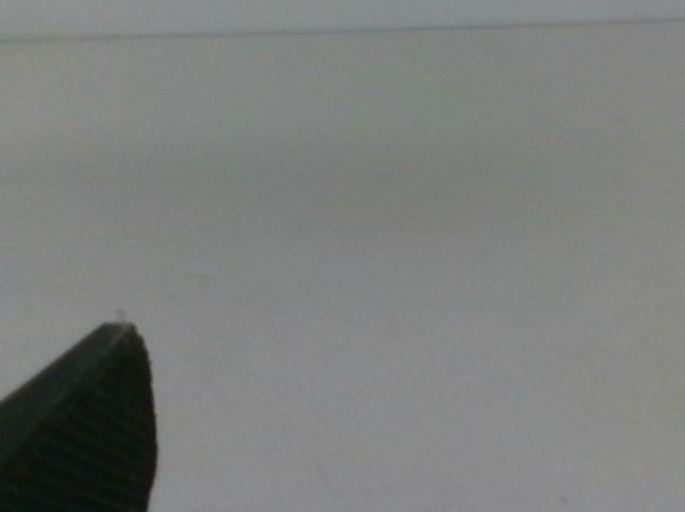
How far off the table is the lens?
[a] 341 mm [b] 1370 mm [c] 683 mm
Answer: [a] 341 mm
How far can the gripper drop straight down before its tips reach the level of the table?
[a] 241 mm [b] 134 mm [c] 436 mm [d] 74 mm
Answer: [a] 241 mm
